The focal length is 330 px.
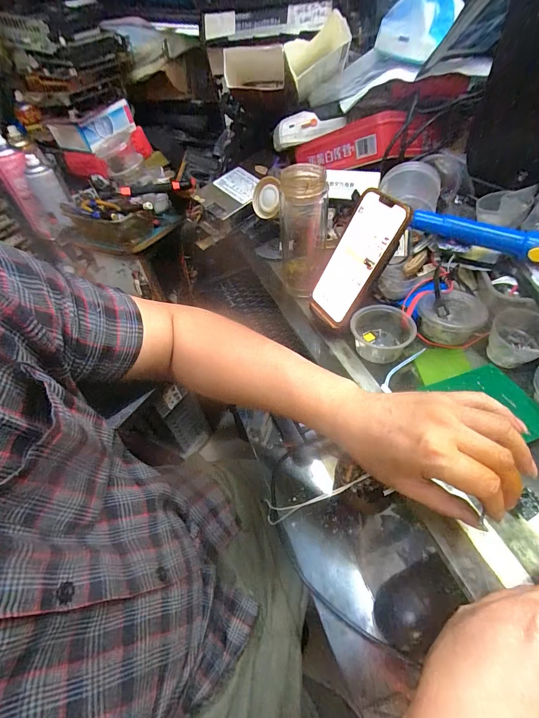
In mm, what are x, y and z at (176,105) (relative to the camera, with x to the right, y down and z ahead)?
(-230, -624, 818)

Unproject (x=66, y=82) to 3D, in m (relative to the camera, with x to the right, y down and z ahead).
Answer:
(-0.375, -0.511, 0.613)

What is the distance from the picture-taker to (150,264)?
2.733 feet

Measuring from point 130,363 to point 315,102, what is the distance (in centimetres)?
59.6

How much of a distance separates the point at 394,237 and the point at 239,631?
1.654 ft

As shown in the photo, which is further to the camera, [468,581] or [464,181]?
[464,181]

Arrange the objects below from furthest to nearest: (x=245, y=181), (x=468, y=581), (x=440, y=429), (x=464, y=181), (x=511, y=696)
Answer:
(x=245, y=181)
(x=464, y=181)
(x=468, y=581)
(x=440, y=429)
(x=511, y=696)

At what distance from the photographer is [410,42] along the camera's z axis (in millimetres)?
485

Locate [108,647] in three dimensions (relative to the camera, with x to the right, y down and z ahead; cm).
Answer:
(-12.5, 22.3, 25.7)

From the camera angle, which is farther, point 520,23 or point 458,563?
point 520,23

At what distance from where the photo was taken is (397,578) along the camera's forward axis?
1.251ft

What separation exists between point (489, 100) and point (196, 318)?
1.751 ft

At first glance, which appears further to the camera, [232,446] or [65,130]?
[232,446]

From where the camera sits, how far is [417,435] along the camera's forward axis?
0.25 m

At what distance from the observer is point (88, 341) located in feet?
0.94

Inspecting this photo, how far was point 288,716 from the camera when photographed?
0.40 metres

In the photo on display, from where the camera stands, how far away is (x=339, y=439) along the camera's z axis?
11.92 inches

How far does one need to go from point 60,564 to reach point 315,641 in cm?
41.3

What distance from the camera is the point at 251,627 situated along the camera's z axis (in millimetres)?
403

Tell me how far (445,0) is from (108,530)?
0.77 meters

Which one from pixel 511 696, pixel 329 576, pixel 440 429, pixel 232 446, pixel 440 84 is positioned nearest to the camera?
pixel 511 696

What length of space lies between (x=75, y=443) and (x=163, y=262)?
659mm

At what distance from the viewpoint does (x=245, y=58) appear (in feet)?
2.25
